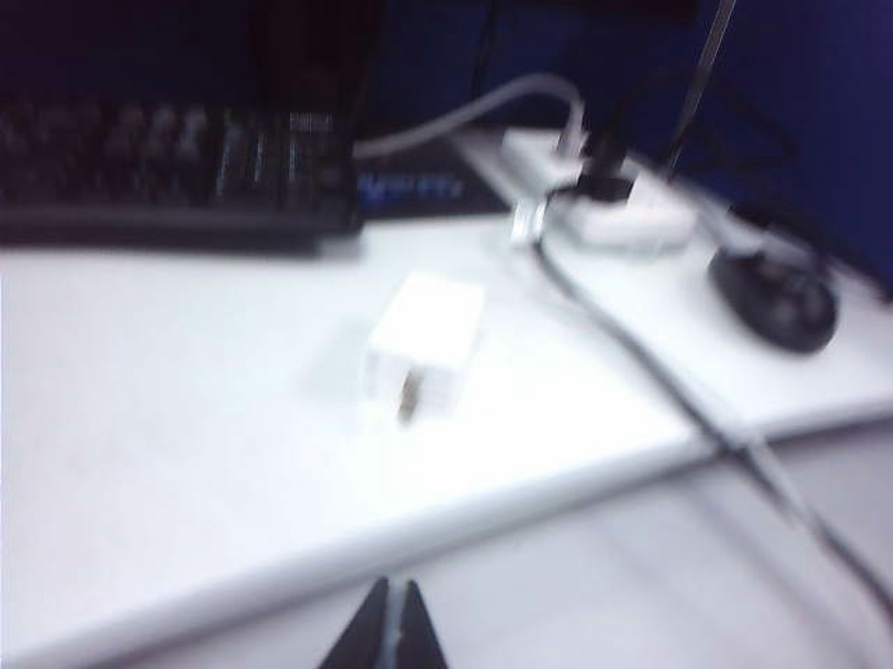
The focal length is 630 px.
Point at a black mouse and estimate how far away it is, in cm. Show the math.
Pixel: (783, 300)
Opposite edges: (713, 281), (836, 322)
Apparent size = √((836 - 713)² + (322 - 281)²) = 130 px
Actual size ≈ 7.9 cm
Depth = focal length × actual size / apparent size = 630 × 7.9 / 130 = 38.3 cm
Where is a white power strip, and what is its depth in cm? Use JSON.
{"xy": [656, 219], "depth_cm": 44.8}
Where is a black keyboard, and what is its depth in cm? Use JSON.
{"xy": [91, 173], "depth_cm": 34.6}
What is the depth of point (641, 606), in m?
0.276
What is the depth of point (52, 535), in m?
0.201
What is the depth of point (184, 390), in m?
0.266
